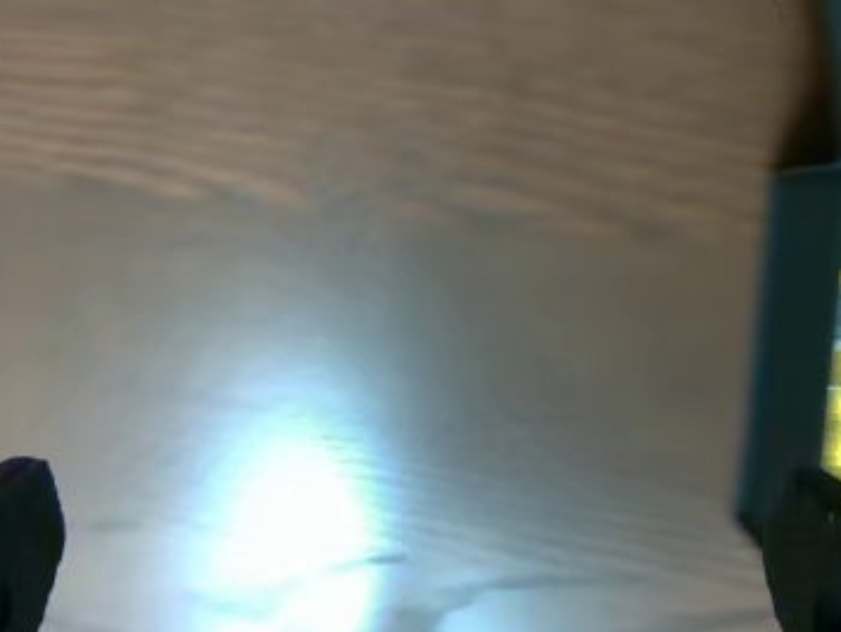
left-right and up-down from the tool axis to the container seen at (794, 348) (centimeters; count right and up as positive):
(18, -13)
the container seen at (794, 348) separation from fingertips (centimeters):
31
